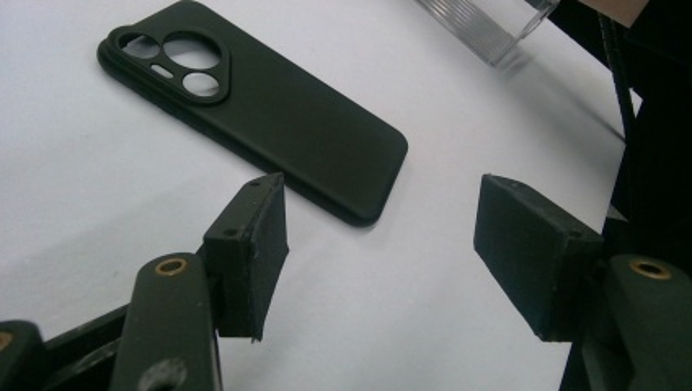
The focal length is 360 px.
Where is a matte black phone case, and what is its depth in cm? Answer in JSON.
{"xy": [278, 116], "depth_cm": 19.3}
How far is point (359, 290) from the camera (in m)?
0.171
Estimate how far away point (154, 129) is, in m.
0.170
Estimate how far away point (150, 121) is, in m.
0.172
